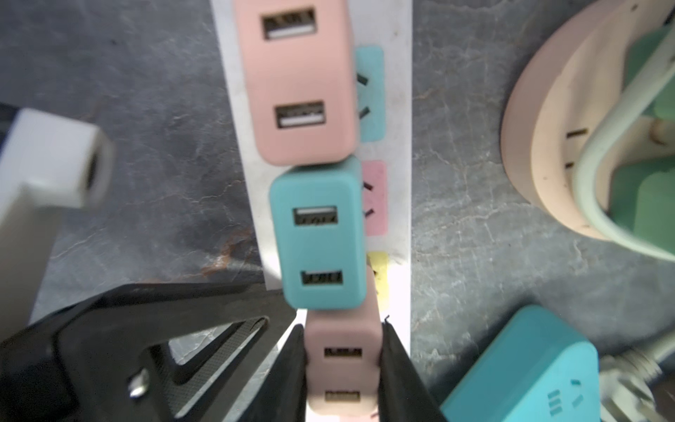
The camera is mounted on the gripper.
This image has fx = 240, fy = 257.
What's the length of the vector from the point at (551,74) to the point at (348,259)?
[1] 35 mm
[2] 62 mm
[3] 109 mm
3
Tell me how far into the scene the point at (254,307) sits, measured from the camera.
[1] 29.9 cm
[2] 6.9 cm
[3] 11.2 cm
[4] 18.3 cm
3
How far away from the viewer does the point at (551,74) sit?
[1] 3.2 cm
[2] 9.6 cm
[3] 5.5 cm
2
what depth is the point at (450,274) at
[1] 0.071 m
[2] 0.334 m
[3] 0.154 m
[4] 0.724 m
3
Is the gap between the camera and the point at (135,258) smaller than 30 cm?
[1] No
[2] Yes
2
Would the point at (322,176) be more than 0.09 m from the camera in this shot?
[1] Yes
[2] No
2
